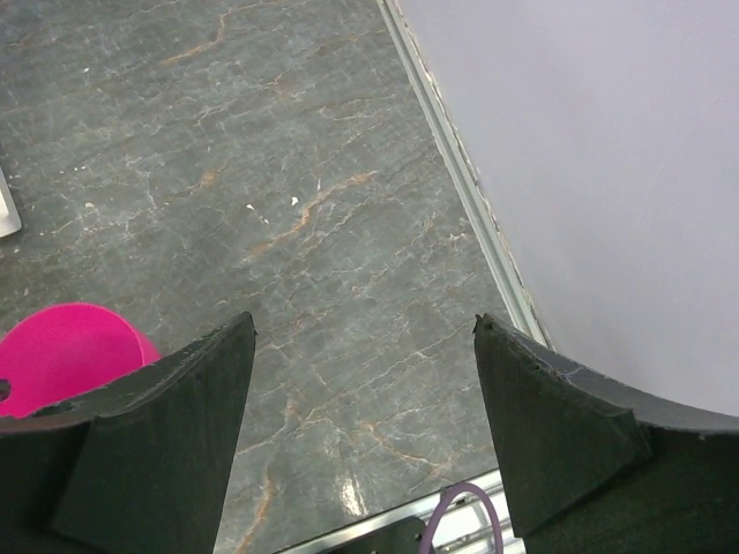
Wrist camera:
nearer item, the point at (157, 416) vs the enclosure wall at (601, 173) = the point at (157, 416)
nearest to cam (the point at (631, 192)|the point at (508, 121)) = the point at (631, 192)
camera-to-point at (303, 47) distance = 563 mm
